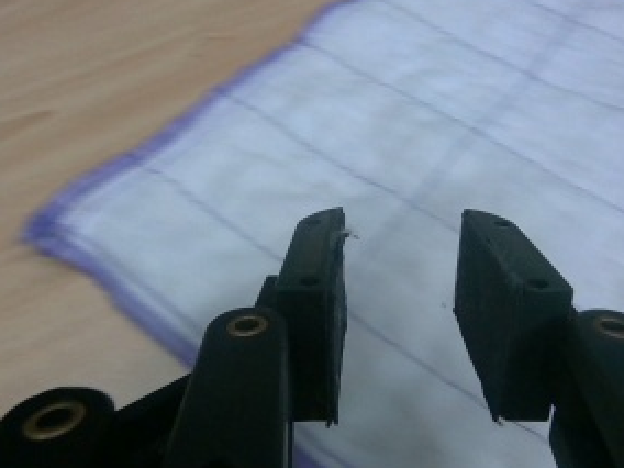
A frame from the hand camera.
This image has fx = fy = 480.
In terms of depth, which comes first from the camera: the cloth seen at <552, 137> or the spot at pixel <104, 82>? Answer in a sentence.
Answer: Comparing how far the cloth seen at <552, 137> and the spot at pixel <104, 82> are from the camera, the nearer is the cloth seen at <552, 137>.
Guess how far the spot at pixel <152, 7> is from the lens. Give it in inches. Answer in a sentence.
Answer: In this image, the depth of the spot at pixel <152, 7> is roughly 10 inches.
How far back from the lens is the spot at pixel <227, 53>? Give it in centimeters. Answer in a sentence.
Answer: The spot at pixel <227, 53> lies at roughly 22 centimeters from the camera.
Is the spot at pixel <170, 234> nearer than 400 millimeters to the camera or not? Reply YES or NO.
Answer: YES
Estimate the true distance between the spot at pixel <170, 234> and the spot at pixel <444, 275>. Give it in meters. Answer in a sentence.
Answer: The vector from the spot at pixel <170, 234> to the spot at pixel <444, 275> has a length of 0.10 meters.
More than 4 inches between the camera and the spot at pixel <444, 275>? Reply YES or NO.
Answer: YES
